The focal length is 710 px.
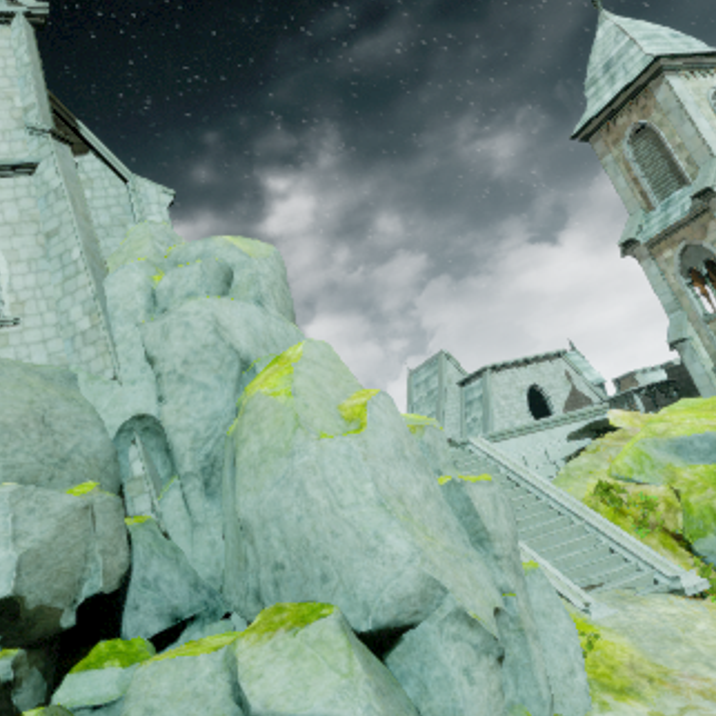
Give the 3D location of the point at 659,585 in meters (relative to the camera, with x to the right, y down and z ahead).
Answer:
(6.45, 4.93, 18.25)

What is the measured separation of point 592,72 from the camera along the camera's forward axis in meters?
36.5

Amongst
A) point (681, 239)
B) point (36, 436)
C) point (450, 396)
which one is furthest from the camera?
point (450, 396)

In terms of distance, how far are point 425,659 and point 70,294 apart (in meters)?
10.7

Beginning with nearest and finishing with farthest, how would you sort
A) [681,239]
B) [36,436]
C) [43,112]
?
[36,436], [43,112], [681,239]

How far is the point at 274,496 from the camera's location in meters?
11.2

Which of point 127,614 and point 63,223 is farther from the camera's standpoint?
point 63,223

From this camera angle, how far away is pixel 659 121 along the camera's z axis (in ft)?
109

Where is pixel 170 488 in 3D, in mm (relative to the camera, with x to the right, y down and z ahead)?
(-3886, 2610, 14408)

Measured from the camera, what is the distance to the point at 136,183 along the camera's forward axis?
68.5 feet

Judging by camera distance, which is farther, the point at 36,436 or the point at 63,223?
the point at 63,223

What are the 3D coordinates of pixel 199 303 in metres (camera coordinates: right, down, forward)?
(-3.39, -1.16, 14.60)

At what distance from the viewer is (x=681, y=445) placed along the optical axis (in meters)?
23.3

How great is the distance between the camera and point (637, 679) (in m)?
14.8

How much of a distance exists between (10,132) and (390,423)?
12.6 m

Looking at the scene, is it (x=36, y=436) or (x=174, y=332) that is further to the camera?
(x=174, y=332)

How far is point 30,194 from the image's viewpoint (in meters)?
16.5

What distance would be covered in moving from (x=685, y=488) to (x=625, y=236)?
51.6 feet

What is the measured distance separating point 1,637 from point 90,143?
15531 mm

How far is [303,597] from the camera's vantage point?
437 inches

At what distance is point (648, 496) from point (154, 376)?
14175 mm

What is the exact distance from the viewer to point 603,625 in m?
16.5

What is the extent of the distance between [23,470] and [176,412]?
11.0 ft
